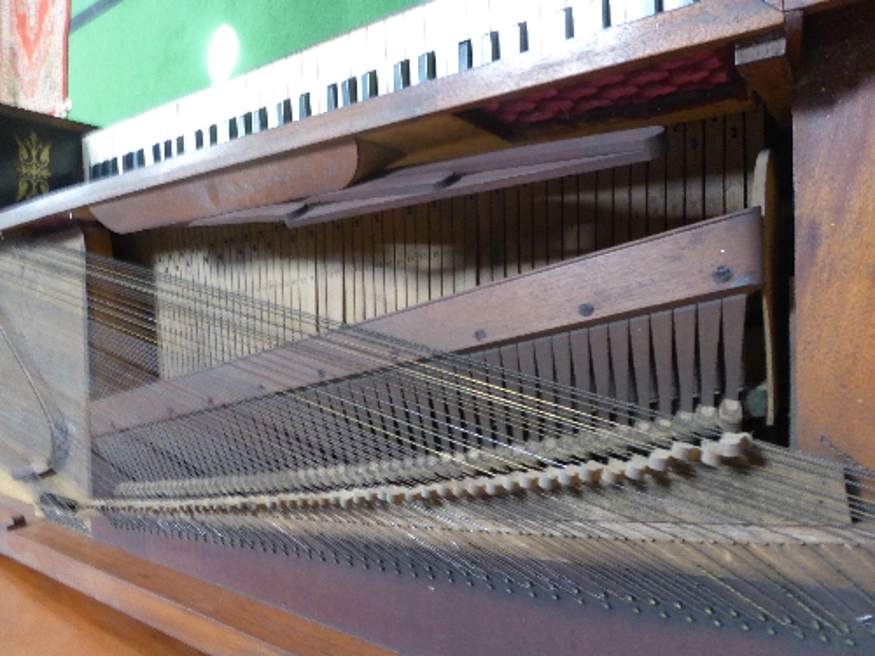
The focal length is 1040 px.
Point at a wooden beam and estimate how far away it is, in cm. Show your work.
Location: (473, 319)
Endpoints: (95, 418), (756, 245)
Size in the image = √((756 − 95)² + (418 − 245)²) = 683 px
Physical size ≈ 68.7 cm
Depth = focal length × physical size ÷ size in the image = 1040 × 68.7 ÷ 683 = 104.6 cm
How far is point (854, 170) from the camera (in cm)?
92.8
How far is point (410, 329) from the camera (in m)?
1.13
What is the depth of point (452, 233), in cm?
126.6
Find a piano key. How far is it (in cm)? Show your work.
Location: (394, 55)
Endpoints: (392, 91), (396, 14)
Size in the image = √((396 − 392)² + (91 − 14)²) = 77 px
Physical size ≈ 8.7 cm
Depth = focal length × physical size ÷ size in the image = 1040 × 8.7 ÷ 77 = 117.5 cm
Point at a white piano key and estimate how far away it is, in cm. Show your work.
Location: (377, 55)
Endpoints: (375, 21), (382, 95)
Size in the image = √((382 − 375)² + (95 − 21)²) = 74 px
Physical size ≈ 8.5 cm
Depth = focal length × physical size ÷ size in the image = 1040 × 8.5 ÷ 74 = 119.5 cm
